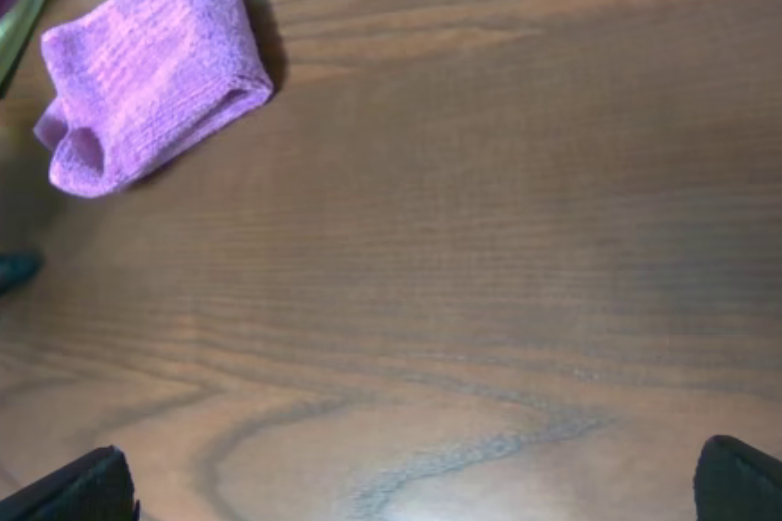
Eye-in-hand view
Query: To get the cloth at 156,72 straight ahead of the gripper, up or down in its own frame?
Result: You'd move up.
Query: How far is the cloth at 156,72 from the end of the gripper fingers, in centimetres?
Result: I'd put it at 32.8 centimetres.
